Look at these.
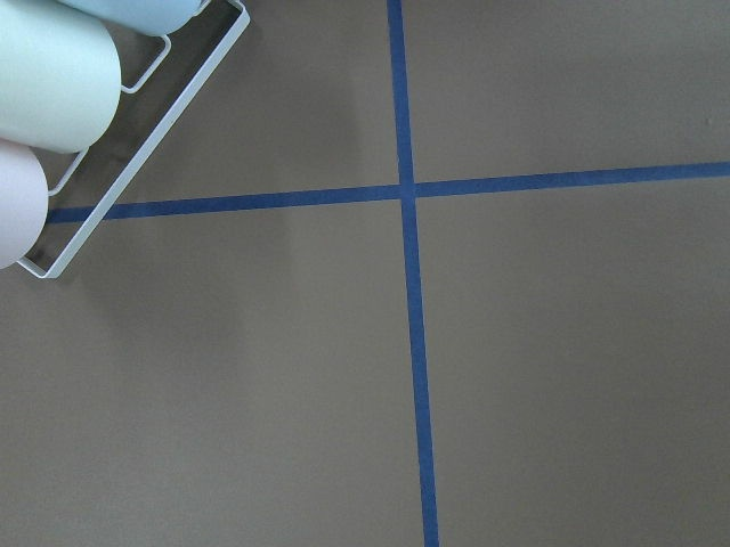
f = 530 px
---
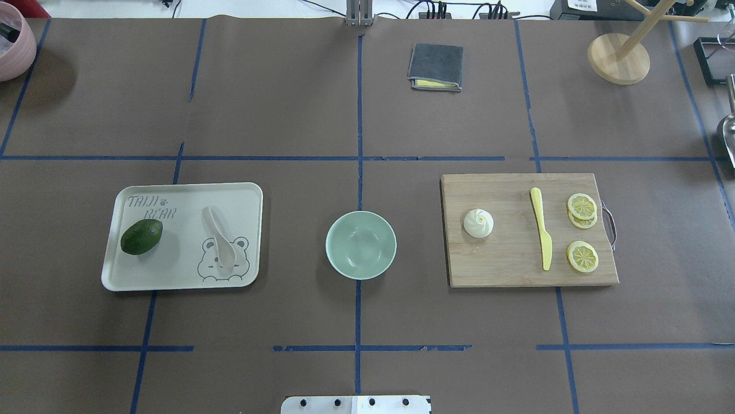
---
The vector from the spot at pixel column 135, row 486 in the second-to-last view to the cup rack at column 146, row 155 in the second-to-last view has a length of 23.0 cm.
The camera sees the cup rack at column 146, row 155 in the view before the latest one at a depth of 36.6 cm.
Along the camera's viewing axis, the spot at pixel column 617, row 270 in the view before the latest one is 36.2 cm out.
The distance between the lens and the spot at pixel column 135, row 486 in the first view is 36.8 cm.
